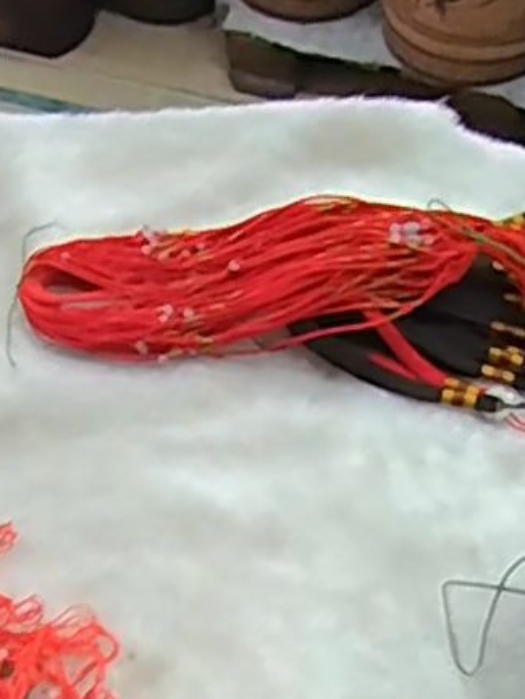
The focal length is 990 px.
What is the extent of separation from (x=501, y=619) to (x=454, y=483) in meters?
0.07

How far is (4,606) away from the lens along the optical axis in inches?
16.43

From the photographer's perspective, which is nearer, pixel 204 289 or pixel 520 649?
pixel 520 649

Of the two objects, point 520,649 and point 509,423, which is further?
point 509,423

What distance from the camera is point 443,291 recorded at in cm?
50.1

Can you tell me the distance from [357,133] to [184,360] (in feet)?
0.58

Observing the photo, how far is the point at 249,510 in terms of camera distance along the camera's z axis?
1.474ft

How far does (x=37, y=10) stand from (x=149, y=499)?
1711mm

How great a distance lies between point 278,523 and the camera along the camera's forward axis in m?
0.45

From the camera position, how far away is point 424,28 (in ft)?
5.45

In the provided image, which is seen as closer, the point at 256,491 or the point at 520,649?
the point at 520,649

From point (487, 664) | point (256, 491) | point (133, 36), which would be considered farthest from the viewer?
point (133, 36)

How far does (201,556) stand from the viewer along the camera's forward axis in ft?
1.44

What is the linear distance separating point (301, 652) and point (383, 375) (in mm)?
144

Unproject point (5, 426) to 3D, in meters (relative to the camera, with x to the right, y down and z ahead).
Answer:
(-0.123, 0.038, 0.472)

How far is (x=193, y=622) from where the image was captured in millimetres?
422

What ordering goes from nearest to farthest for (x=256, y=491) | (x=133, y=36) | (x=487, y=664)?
(x=487, y=664)
(x=256, y=491)
(x=133, y=36)

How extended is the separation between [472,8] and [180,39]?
2.013 feet

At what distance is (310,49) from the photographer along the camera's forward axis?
72.42 inches

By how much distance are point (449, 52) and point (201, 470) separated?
138.4 centimetres

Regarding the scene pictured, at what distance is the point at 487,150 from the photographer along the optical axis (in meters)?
0.57

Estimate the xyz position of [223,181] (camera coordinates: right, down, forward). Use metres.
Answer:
(-0.022, -0.093, 0.564)

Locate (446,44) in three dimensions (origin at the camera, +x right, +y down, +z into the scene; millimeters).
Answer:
(301, -497, 1669)
